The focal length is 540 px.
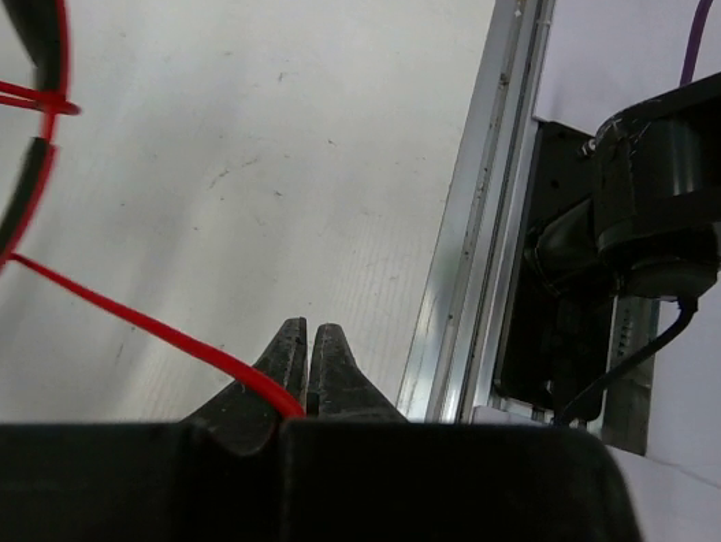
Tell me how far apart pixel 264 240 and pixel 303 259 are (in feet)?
0.085

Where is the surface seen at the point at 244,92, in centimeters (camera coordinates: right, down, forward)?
(-7.6, -11.6, 34.7)

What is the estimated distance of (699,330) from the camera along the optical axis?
391 mm

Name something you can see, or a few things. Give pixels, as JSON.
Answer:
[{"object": "cord", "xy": [114, 308]}]

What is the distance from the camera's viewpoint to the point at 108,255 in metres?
0.297

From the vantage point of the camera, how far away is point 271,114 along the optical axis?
0.348 metres

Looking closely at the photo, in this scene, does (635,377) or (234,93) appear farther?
(635,377)

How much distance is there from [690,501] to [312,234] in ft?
0.968

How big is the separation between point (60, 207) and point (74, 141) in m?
0.042

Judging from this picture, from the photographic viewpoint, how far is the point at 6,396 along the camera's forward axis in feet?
0.870

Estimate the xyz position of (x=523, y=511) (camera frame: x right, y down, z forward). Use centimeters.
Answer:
(1.0, 1.4, 3.2)

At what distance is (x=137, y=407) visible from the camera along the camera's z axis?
0.919 ft

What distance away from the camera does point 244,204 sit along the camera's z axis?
32.6 cm

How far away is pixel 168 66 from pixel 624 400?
0.371 m

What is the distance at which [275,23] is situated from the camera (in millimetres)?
367

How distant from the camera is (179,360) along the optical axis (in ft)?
0.959

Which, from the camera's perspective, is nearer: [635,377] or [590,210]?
[590,210]

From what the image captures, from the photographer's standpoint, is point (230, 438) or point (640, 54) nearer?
point (230, 438)
